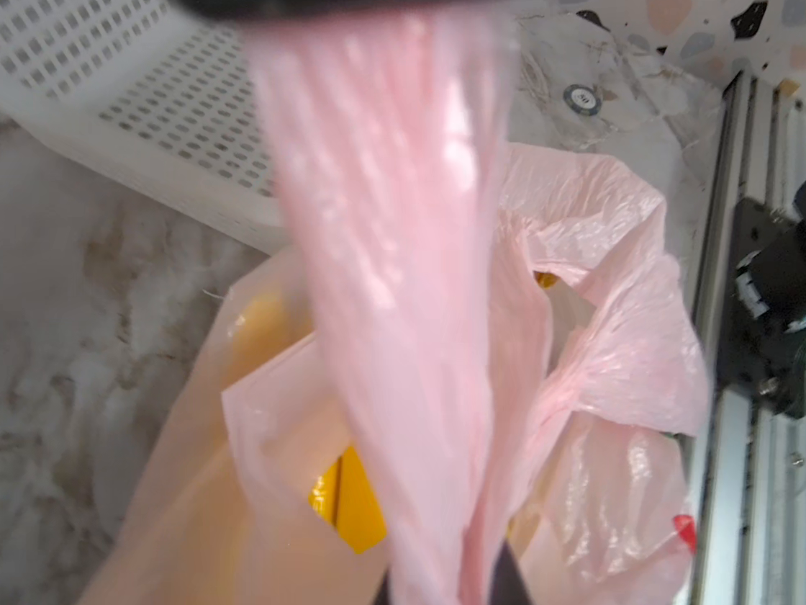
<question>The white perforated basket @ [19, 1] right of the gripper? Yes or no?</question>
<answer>no</answer>
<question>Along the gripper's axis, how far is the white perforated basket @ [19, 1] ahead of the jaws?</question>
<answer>28 cm in the pointing direction.</answer>
